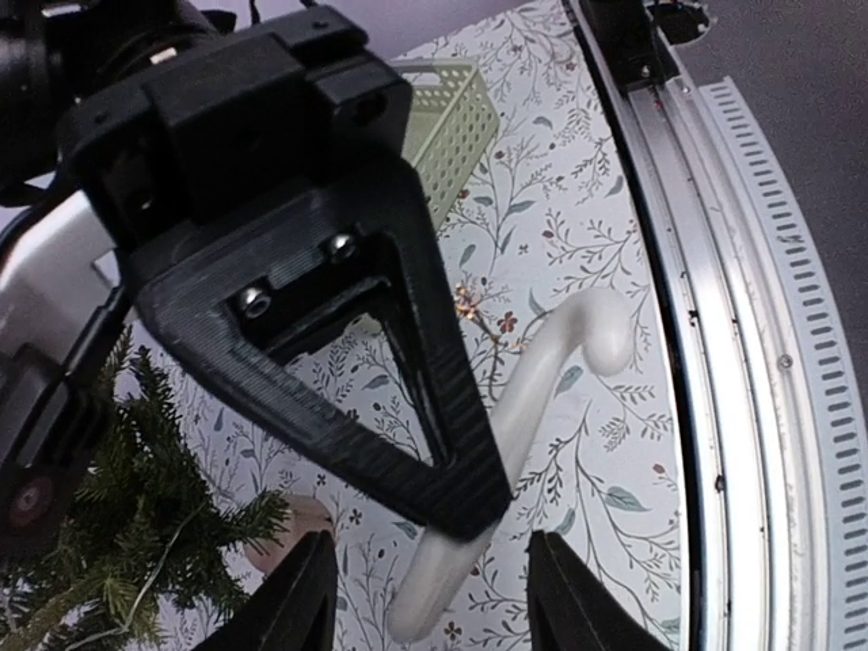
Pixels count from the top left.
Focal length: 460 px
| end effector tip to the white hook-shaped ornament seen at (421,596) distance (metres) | 0.01 |
